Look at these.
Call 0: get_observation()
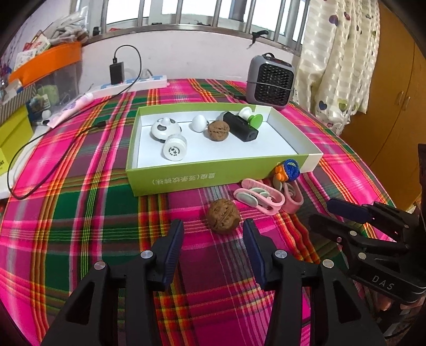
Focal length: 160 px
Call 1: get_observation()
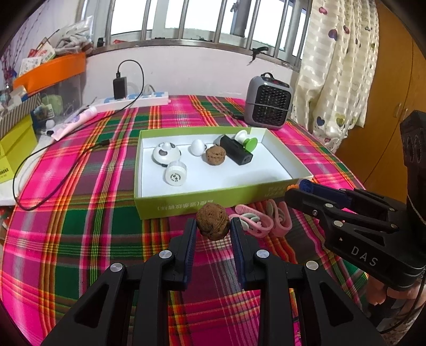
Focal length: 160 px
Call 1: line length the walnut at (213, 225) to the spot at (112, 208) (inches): 5.4
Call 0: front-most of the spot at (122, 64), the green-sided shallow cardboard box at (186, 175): green-sided shallow cardboard box at (186, 175)
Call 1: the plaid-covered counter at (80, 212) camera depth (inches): 6.0
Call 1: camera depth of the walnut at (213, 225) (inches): 4.3
